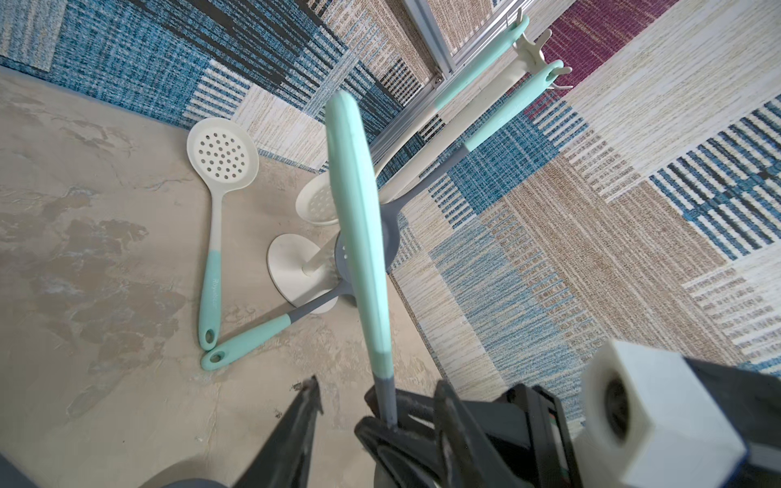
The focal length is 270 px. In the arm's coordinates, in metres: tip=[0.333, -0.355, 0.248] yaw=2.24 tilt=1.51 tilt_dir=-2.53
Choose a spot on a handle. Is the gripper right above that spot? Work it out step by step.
Handle: pixel (210, 316)
Going straight down, the gripper lands: below the picture
Offset right in the picture: about -0.036 m
Offset up in the picture: about 0.151 m
Picture right, in the arm's axes = (cos(yaw), sin(yaw)) = (cos(2.24), sin(2.24)) = (-0.620, 0.784)
Picture up, in the arm's axes = (-sin(yaw), cos(yaw)) = (-0.784, -0.620)
Move = offset right * picture right + offset up * picture up = -0.036 * (-0.620, 0.784) + 0.151 * (-0.784, -0.620) = (-0.096, -0.122) m
Goal = tip + move = (0.333, -0.355) + (-0.096, -0.122) = (0.237, -0.477) m
Length of the move = sqrt((-0.096)^2 + (-0.122)^2) = 0.155 m
Lined up (within 0.02 m)? 0.155 >= 0.02, so no
